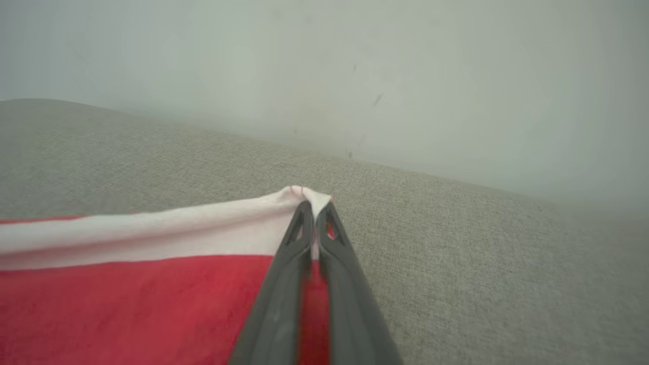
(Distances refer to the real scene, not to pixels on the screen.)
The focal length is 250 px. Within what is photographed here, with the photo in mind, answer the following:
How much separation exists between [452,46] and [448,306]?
0.264 metres

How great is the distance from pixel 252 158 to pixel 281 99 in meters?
0.204

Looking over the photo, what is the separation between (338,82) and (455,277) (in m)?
0.278

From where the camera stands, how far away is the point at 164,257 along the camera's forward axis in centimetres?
13.8

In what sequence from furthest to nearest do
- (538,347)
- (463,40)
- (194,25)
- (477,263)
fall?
1. (194,25)
2. (463,40)
3. (477,263)
4. (538,347)

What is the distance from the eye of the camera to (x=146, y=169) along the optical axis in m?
0.174

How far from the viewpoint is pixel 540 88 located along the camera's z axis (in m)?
0.245

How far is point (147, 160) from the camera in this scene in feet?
0.598

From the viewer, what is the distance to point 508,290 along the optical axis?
0.107 meters

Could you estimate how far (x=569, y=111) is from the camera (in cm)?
24.6

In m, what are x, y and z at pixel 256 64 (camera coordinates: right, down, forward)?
(-0.094, -0.189, 0.337)

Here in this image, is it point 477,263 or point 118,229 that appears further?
point 118,229

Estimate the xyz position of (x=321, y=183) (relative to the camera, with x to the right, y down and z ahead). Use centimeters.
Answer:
(-0.3, -1.3, 16.9)

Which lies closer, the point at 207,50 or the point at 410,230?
the point at 410,230

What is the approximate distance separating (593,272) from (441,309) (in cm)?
8.3

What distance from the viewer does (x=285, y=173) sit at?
176mm

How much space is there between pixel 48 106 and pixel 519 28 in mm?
509

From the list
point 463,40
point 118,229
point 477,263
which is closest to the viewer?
point 477,263

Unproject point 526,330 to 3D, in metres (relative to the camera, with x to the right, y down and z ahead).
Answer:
(0.079, 0.051, 0.094)

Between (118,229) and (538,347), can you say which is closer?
(538,347)

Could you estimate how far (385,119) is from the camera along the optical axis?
323 mm

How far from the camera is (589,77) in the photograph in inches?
8.78

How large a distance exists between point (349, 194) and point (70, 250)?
0.165 metres
